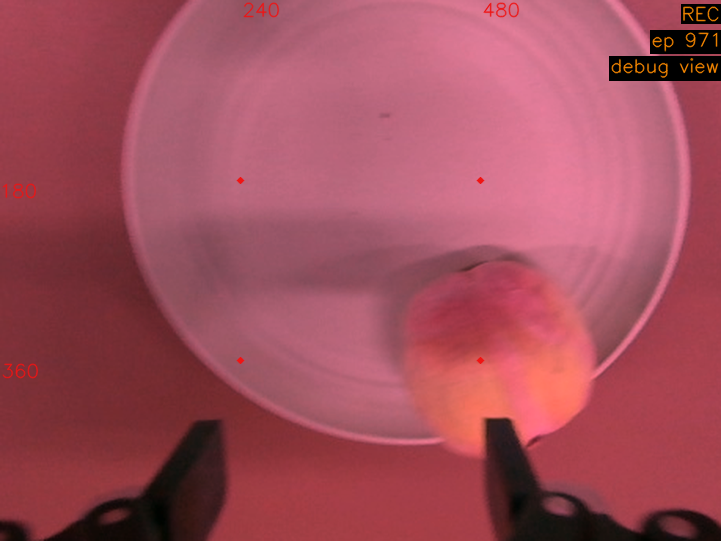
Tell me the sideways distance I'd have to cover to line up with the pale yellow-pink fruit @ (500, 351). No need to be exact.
Right by 50mm

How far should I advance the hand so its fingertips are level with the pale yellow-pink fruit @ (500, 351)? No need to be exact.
56mm

